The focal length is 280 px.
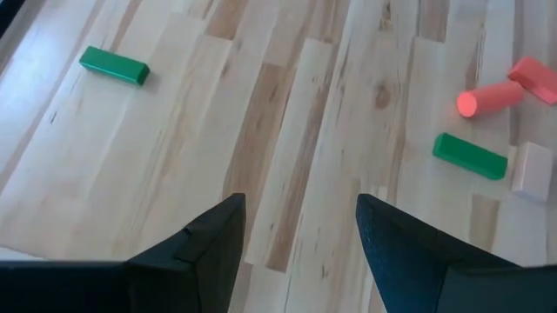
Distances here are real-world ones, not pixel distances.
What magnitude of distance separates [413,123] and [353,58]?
110mm

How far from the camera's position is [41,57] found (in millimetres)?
341

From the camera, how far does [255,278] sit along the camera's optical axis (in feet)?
0.932

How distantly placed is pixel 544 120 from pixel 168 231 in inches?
18.05

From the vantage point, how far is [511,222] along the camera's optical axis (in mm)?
306

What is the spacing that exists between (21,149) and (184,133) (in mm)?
180

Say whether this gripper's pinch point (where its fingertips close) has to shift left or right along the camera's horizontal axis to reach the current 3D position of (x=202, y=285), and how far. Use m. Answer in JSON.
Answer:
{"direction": "left", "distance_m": 0.027}

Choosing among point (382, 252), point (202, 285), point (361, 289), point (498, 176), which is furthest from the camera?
point (498, 176)

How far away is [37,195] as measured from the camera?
0.977 ft

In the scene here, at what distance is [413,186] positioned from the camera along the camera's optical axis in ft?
1.031

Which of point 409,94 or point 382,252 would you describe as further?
point 409,94

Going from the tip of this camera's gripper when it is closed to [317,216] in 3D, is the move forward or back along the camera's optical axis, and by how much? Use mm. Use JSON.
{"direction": "forward", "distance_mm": 193}

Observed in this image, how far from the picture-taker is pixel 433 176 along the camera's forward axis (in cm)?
31.8

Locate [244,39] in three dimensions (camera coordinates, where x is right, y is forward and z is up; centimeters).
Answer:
(-4.5, 35.9, 15.3)

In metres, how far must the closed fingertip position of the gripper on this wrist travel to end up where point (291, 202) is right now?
0.198

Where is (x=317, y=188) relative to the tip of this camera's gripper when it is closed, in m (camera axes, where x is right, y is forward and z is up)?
(0.030, 0.201, -0.013)

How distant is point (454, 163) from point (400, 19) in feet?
0.671

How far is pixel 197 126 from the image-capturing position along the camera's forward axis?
0.325 metres

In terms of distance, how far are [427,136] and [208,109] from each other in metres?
0.260

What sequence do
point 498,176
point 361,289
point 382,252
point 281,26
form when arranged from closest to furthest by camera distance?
1. point 382,252
2. point 361,289
3. point 498,176
4. point 281,26

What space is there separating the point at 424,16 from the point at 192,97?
1.066ft

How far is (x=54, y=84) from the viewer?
1.091 ft

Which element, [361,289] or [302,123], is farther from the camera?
[302,123]

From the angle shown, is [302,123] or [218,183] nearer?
[218,183]

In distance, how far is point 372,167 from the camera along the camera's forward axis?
31.9 centimetres

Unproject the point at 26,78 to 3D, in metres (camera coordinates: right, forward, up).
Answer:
(-0.303, 0.333, 0.096)

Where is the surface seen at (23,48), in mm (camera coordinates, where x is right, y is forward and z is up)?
(-316, 344, 136)
